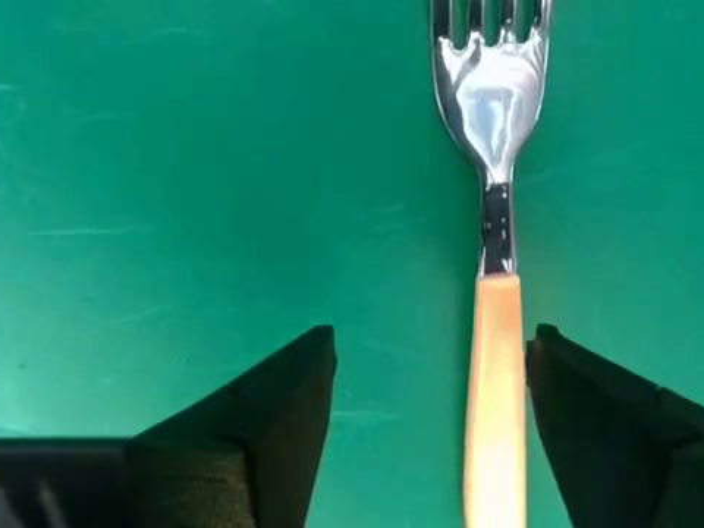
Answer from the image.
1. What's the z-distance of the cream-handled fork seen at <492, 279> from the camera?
Roughly 4.3 inches from the viewpoint.
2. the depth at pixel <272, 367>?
Roughly 3.2 inches.
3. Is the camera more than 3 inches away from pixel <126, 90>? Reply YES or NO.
YES
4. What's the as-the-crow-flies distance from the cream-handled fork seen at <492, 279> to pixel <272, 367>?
That's roughly 2.2 inches.
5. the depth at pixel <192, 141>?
I'd estimate 4.1 inches.
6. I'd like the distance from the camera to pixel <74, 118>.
I'd estimate 4.0 inches.
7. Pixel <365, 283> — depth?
Its depth is about 4.8 inches.
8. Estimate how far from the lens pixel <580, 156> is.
Around 4.2 inches.
